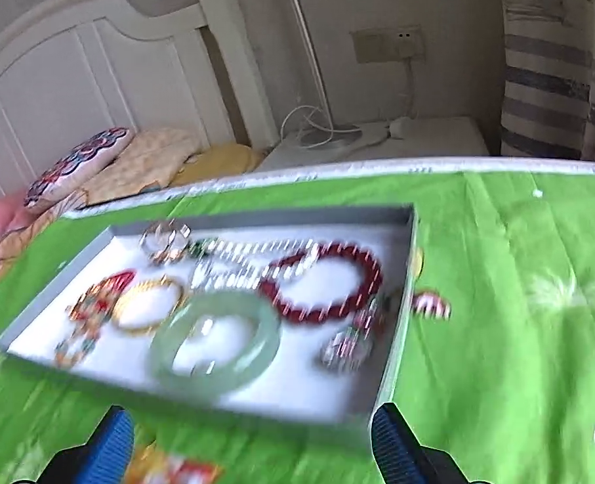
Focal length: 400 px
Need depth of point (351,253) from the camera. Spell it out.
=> twenty-seven centimetres
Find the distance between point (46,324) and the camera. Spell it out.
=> twenty-nine centimetres
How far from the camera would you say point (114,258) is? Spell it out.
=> thirty-seven centimetres
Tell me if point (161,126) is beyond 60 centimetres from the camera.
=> yes
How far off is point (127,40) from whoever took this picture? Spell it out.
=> one hundred two centimetres
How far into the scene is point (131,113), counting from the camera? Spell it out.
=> one hundred seventeen centimetres
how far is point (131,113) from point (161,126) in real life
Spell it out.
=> twelve centimetres
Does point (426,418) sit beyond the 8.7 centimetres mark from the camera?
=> yes
